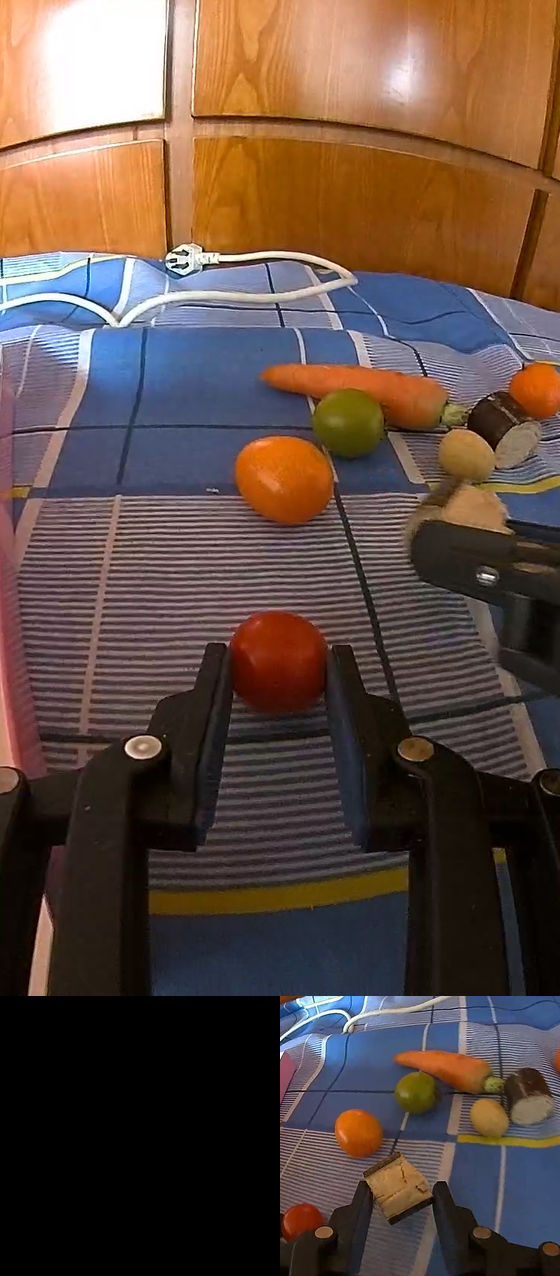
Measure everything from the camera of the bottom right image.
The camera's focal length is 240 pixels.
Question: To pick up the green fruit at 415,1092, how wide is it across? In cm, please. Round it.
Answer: It measures about 3 centimeters.

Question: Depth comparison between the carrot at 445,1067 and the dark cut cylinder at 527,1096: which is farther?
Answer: The farther one is the carrot.

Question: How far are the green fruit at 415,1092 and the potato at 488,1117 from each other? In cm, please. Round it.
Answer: They're about 6 centimeters apart.

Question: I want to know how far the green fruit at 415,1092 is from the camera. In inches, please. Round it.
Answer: About 7 inches from the camera.

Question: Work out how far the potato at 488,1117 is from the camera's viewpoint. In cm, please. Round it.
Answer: 15 centimeters or so.

